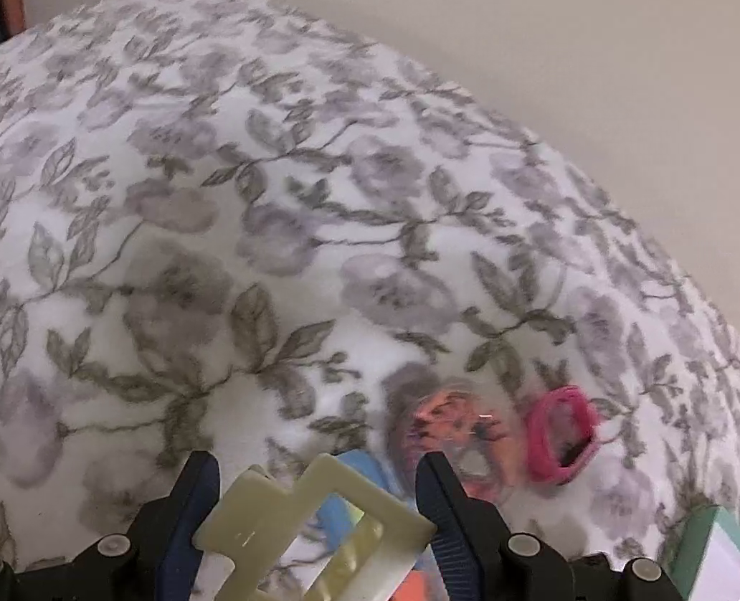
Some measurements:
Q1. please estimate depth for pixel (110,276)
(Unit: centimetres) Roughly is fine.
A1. 23 cm.

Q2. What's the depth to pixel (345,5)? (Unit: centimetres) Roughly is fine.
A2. 46 cm.

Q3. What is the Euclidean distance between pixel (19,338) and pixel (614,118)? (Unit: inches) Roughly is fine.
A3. 21 in.

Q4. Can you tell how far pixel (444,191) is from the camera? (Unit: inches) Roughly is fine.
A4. 14 in.

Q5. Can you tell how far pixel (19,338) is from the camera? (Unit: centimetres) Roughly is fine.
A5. 20 cm.

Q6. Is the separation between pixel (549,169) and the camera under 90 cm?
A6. Yep.

